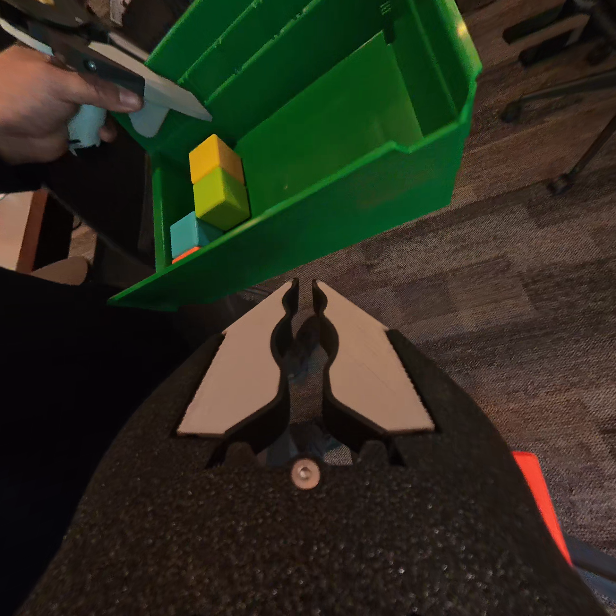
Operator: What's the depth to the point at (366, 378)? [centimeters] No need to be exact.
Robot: Approx. 8 cm
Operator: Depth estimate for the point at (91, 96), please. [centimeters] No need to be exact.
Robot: Approx. 23 cm
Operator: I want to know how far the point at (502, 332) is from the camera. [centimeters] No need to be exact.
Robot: Approx. 90 cm
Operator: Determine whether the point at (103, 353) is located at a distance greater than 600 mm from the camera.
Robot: No
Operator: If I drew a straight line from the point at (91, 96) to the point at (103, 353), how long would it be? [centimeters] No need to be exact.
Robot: Approx. 23 cm
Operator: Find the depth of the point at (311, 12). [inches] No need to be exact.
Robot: Approx. 9 in
